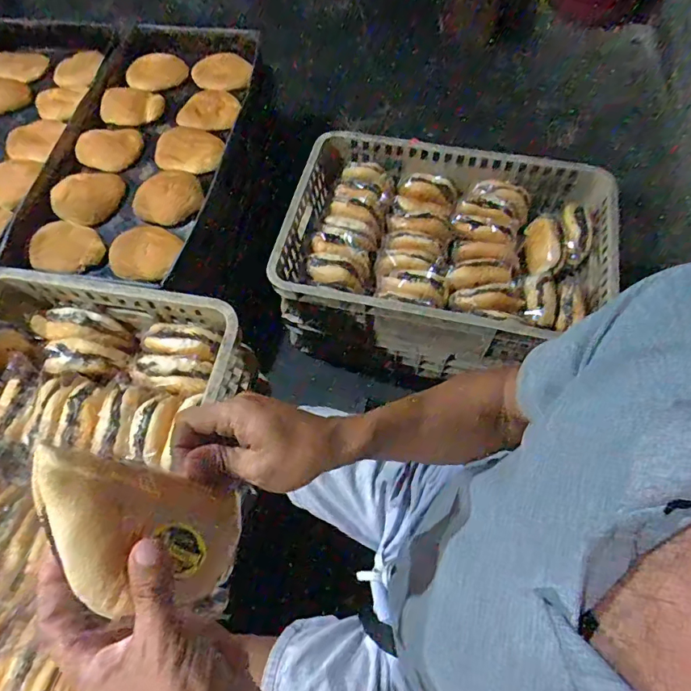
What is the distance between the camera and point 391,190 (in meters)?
1.044

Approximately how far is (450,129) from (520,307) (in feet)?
1.274

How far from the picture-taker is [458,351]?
905mm

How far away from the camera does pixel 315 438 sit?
0.357m

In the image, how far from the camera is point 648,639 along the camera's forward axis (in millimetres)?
195

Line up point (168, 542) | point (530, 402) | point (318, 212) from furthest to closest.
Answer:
point (318, 212) → point (530, 402) → point (168, 542)

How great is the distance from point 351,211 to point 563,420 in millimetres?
788

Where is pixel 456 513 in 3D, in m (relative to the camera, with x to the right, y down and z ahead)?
(0.104, 0.157, 0.445)

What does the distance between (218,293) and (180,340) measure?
1.014 feet

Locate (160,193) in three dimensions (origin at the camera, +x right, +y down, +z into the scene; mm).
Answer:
(-392, -322, 1004)

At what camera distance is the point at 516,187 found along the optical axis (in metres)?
1.010

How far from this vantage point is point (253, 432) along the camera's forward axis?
33.7cm

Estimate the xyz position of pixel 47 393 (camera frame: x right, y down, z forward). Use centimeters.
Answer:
(-44.3, 7.1, 70.6)

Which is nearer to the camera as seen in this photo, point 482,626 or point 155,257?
point 482,626

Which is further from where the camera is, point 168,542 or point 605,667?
point 168,542

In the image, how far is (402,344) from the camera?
3.035 ft

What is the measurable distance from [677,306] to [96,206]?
1.075 m

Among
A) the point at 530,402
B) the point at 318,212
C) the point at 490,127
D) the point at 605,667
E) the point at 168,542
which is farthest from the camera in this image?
the point at 318,212

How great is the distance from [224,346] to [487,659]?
483 mm

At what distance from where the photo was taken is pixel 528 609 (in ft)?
0.862

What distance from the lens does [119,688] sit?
0.254 meters

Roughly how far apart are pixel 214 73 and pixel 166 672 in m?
1.312
